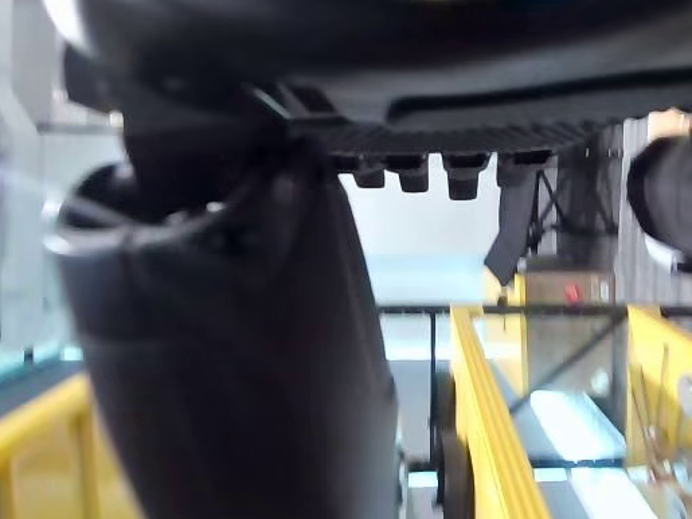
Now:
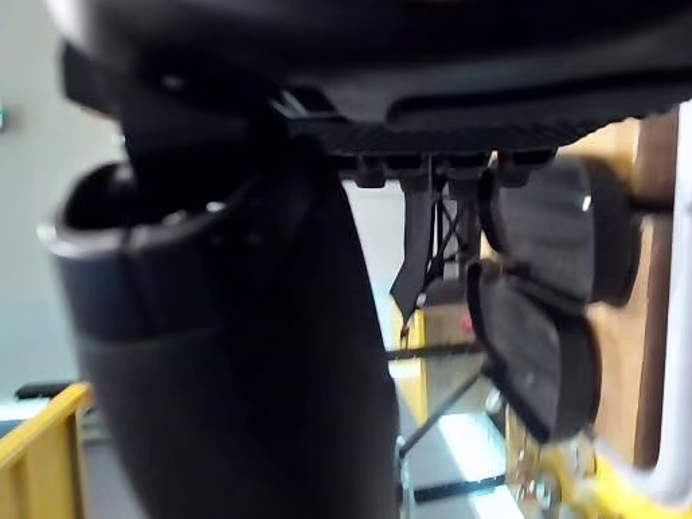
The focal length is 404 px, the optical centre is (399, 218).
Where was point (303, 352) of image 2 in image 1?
on the gripper
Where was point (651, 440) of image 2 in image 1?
out of view
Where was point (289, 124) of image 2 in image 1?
on the gripper
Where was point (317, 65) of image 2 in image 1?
on the gripper
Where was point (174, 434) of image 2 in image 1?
on the gripper
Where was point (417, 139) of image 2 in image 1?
on the gripper
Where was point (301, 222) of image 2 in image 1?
on the gripper
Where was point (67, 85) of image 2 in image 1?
on the gripper
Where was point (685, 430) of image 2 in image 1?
out of view
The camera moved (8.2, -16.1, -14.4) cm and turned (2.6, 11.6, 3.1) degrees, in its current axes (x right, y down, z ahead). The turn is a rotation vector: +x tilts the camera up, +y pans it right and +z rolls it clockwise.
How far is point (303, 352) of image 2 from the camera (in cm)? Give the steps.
Match in image 1: it moves with the camera, so can't triangulate
Estimated depth ≈ 6.5 cm
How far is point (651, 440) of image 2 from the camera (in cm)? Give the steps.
Match in image 1: out of view, so can't triangulate
Estimated depth ≈ 34.9 cm
